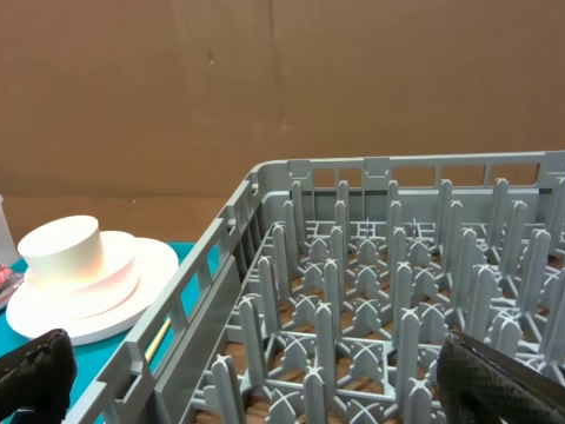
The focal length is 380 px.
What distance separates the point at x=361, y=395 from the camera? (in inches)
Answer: 10.6 inches
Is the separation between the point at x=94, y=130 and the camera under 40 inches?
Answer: Yes
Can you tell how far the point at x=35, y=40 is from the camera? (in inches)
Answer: 24.4 inches
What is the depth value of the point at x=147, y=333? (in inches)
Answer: 9.1 inches
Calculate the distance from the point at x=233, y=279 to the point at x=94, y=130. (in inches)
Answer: 18.6 inches
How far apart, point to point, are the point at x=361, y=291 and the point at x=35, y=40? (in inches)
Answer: 26.3 inches
